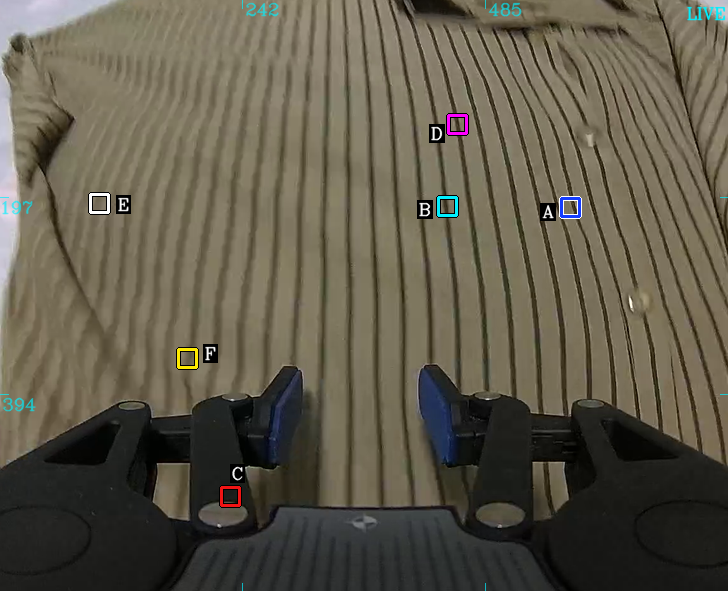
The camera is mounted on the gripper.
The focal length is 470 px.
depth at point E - 22.1 cm
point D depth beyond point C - 15.6 cm
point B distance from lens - 20.3 cm
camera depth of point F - 18.1 cm
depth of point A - 20.1 cm
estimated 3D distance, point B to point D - 5.2 cm
